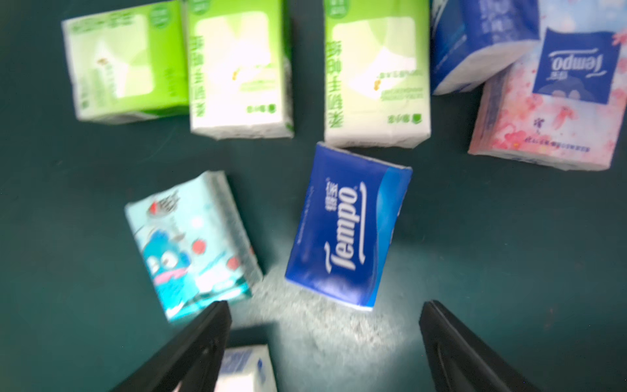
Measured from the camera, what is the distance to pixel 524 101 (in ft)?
0.336

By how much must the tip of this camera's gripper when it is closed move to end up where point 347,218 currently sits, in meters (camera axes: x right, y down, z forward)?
(0.011, -0.039, 0.014)

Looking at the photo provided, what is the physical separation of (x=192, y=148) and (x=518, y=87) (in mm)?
190

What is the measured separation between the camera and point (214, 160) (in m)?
0.154

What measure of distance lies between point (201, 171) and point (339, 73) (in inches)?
4.36

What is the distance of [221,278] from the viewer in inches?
4.87

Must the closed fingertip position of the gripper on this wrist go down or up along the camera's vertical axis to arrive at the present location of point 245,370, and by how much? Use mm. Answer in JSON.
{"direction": "down", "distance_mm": 46}

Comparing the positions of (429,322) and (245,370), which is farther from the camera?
(245,370)

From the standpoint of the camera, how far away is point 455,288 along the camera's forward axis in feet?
0.459

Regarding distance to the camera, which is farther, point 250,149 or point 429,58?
point 250,149

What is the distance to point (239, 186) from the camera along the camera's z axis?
0.501 feet

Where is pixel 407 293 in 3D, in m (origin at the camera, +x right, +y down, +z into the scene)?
(0.060, 0.061, 0.143)

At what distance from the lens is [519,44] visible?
0.082 m

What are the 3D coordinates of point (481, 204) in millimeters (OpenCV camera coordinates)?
(103, 6, 136)

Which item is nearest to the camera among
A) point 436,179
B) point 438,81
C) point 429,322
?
point 429,322

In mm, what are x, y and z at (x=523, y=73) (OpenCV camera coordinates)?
(97, -52, 102)

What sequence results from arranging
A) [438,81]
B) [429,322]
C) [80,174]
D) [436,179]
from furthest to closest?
[80,174] > [436,179] > [438,81] > [429,322]

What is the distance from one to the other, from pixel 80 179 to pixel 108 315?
9.9cm

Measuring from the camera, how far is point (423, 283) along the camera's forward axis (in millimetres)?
142

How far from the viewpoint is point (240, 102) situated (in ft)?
0.376

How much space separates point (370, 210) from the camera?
0.107 metres

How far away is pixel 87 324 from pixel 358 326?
20.9 centimetres

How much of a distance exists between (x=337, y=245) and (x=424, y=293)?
0.077 metres

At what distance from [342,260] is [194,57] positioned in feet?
0.407

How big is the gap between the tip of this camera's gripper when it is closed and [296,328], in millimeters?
71

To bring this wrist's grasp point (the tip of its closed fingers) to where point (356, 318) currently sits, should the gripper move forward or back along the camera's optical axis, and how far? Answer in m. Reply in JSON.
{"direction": "forward", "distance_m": 0.053}

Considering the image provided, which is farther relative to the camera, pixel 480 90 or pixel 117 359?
pixel 117 359
